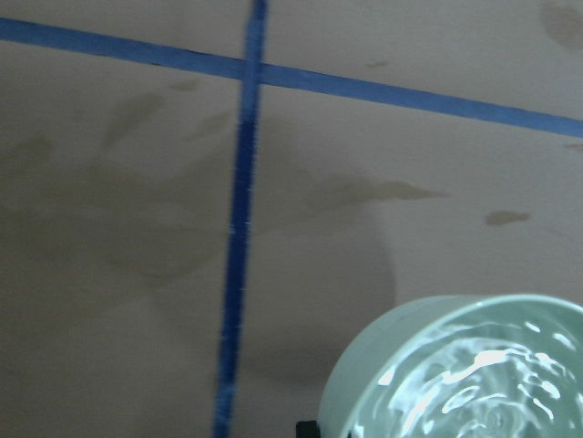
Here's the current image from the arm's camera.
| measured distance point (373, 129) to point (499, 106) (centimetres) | 7.5 |
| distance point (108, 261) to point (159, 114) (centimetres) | 7.4 |
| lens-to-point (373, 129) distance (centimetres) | 22.2 |
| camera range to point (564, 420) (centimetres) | 18.3 |
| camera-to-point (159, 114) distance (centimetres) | 20.1 |
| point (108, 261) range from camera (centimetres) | 20.1 |
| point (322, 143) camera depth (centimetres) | 21.7 |
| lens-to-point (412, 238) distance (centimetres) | 23.1 |
